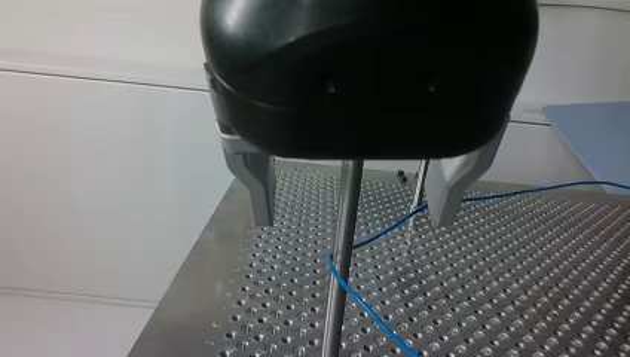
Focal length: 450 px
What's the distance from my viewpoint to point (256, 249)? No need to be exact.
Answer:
45 centimetres
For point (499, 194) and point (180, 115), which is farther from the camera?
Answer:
Point (180, 115)
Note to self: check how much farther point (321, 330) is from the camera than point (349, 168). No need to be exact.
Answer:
10 centimetres
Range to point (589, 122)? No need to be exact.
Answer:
113 centimetres
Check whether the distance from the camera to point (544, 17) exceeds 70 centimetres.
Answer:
Yes
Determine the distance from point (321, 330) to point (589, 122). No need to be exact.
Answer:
107 centimetres
